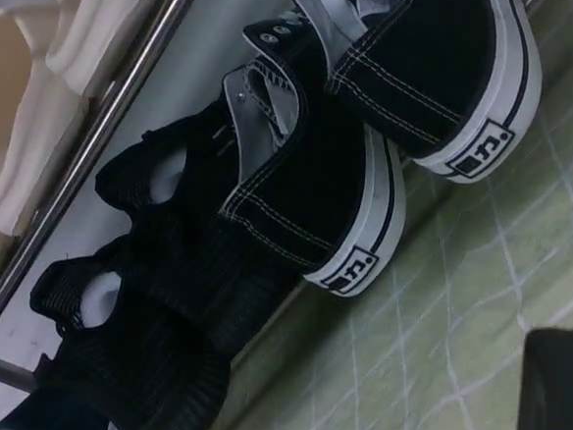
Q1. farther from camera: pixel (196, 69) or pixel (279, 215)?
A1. pixel (196, 69)

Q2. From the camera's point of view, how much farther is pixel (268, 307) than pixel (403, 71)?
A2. 17.4 cm

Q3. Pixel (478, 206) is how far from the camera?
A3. 53.8 cm

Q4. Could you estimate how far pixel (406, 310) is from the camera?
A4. 56.1 cm

